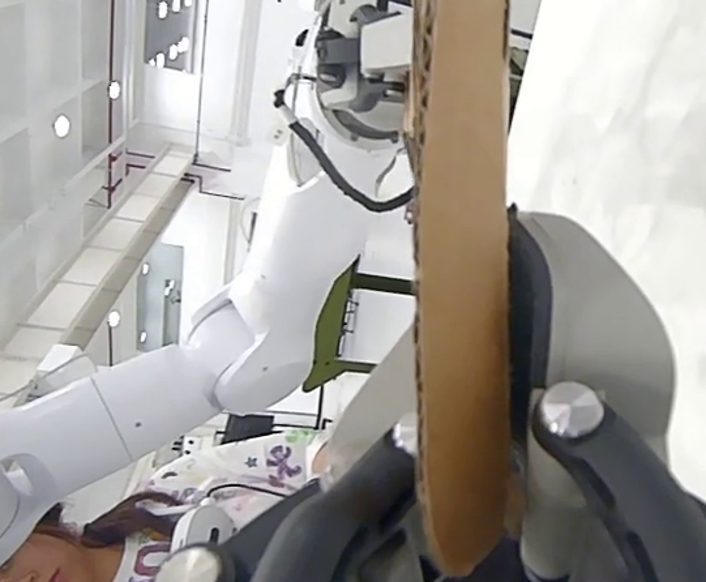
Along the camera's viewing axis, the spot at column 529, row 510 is 9 cm out.
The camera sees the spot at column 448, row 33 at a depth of 10 cm.
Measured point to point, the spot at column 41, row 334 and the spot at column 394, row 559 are 641 cm apart.
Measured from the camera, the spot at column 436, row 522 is 8 cm away.
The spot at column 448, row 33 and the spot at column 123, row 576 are 105 cm apart.
